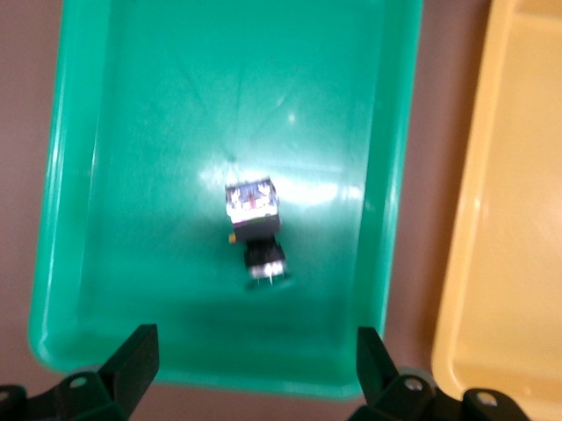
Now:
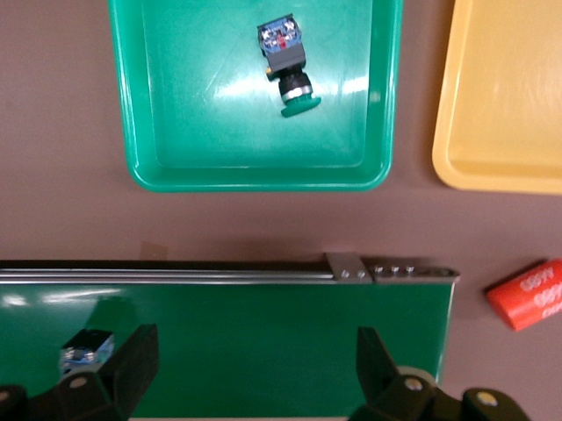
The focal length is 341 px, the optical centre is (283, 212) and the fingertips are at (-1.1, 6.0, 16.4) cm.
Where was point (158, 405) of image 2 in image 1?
out of view
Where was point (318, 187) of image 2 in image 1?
[282, 388]
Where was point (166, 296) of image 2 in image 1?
out of view
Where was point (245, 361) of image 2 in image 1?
out of view
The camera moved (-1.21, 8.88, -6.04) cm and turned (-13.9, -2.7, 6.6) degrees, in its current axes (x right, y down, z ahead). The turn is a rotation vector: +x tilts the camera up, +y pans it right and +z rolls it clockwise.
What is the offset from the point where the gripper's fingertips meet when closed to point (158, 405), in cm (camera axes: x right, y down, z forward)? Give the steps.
Same point in image 1: out of view, so can't triangulate
Estimated depth ≈ 33.5 cm
Right of the camera ≈ -12.4 cm
Down from the camera ≈ 19.3 cm
Offset = (right, down, depth) − fingertips = (-12.4, 19.3, 33.5) − (-1.1, 6.0, 16.4) = (-11.3, 13.3, 17.1) cm
Between the fingers? no
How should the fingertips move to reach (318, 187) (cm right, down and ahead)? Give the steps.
Same point in image 1: (282, 388)
Lens distortion: small
With the camera's turn undone = (282, 388) rotated by (13.9, 2.7, -6.6) degrees = (312, 292)
Disparity in y = 292 − 187 = 105 px
Pixels from centre = 292 − 212 = 80 px
Depth = (focal length × move down − pixels from centre × move ahead) ÷ disparity = (341 × 8.88 − 80 × (-6.04)) ÷ 105 = (3028.08 − (-483.2)) ÷ 105 = 3511.28 ÷ 105 = 33.4 cm
Right of the camera = (x − centre x) × depth ÷ focal length = (318 − 283) × 33.4 ÷ 341 = 3.4 cm
Down from the camera = (y − centre y) × depth ÷ focal length = (187 − 212) × 33.4 ÷ 341 = -2.4 cm
Offset = (right, down, depth) − fingertips = (3.4, -2.4, 33.4) − (-1.1, 6.0, 16.4) = (4.5, -8.4, 17.0) cm
Between the fingers? no
